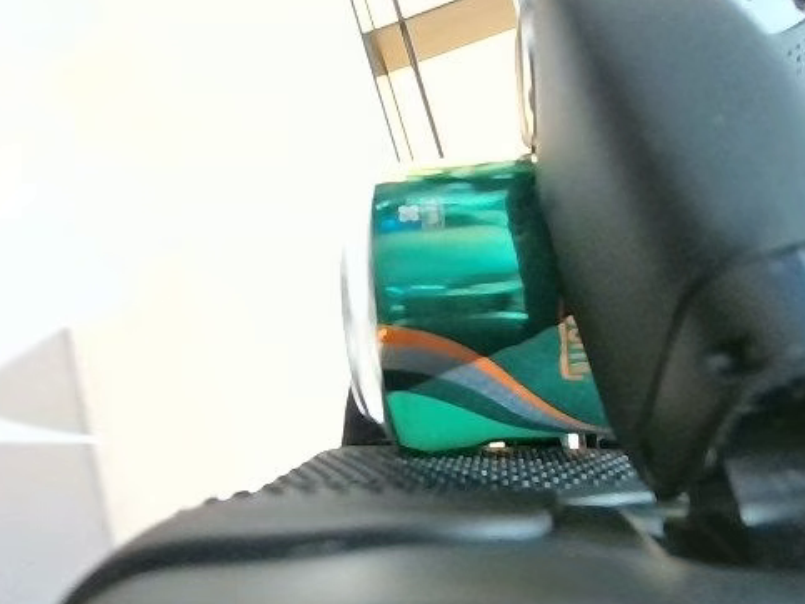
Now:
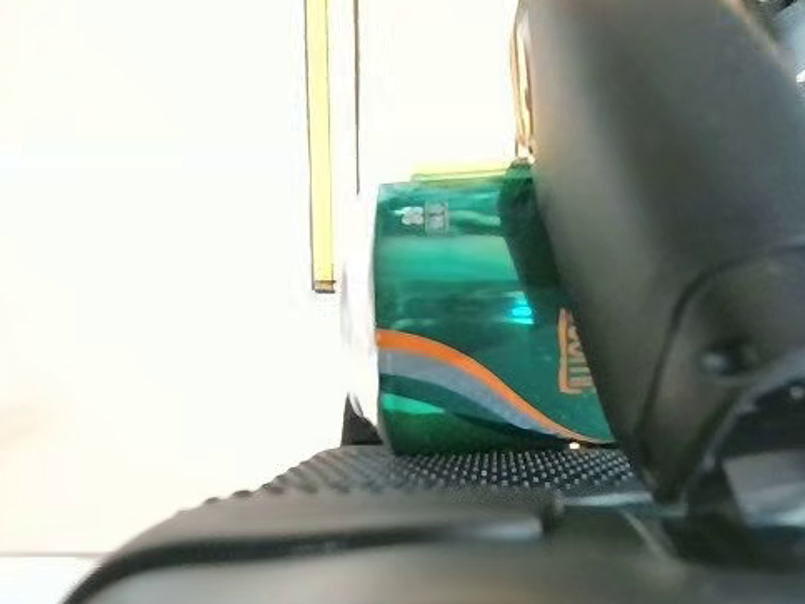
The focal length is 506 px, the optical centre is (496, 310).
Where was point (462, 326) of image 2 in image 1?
moved
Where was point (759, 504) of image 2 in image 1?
moved
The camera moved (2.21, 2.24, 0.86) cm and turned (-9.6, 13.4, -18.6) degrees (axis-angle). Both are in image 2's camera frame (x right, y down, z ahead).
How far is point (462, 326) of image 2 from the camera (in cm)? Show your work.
In image 1: it moved, so can't triangulate
Depth: about 7.7 cm
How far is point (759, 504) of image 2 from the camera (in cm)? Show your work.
In image 1: it moved, so can't triangulate
Depth: about 5.1 cm
